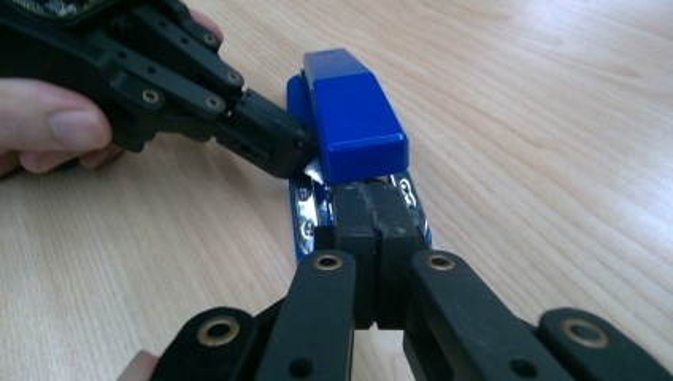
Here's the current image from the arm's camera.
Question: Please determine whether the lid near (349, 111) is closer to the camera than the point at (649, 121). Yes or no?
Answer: Yes

